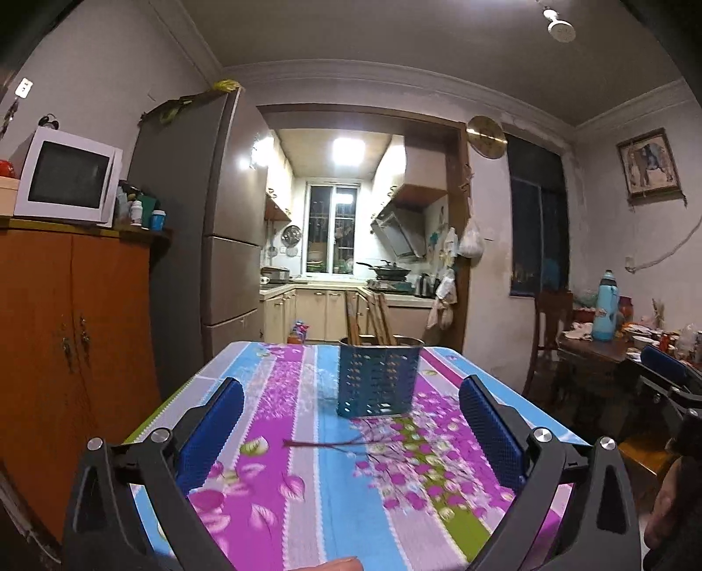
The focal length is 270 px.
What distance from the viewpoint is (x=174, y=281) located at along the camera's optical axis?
3.054 ft

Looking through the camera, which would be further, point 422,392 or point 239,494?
point 422,392

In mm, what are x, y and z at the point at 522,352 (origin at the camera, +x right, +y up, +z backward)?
(1345, -419, -1774)

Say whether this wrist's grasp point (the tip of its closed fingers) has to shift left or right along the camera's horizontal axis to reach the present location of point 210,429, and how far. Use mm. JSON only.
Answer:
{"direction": "left", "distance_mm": 52}

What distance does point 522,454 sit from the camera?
2.41 inches

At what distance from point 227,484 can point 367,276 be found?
11.693 ft

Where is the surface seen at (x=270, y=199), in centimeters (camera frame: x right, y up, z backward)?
(-76.9, 96.7, -242.2)

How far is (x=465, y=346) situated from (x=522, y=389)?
0.777m

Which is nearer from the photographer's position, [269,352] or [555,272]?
[269,352]

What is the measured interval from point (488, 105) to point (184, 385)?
8.233 ft

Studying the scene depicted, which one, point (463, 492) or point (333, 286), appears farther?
point (333, 286)

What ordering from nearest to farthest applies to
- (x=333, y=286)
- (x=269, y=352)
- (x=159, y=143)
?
(x=269, y=352) → (x=159, y=143) → (x=333, y=286)

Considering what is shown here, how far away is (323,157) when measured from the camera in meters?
2.912

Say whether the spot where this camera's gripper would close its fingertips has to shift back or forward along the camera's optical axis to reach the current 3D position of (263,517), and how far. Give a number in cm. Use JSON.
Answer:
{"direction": "forward", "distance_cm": 8.4}

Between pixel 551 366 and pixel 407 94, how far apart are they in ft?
7.463

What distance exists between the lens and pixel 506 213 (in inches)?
64.79

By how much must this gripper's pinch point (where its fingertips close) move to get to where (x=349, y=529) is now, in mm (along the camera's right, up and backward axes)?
(0, -211, -81)

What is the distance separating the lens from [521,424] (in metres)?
0.074

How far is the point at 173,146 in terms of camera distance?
88.6 cm

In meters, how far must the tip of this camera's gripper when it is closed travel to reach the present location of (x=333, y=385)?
0.496

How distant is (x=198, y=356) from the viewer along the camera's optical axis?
956 mm

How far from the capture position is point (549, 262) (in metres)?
1.833

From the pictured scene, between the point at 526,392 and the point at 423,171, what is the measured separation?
1.929m

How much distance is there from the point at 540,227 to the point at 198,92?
9.308ft

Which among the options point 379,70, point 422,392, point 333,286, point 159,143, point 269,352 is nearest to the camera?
point 422,392

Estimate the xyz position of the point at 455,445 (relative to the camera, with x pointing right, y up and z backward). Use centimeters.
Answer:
(17.0, -23.6, -36.8)

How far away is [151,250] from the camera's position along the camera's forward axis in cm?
92.5
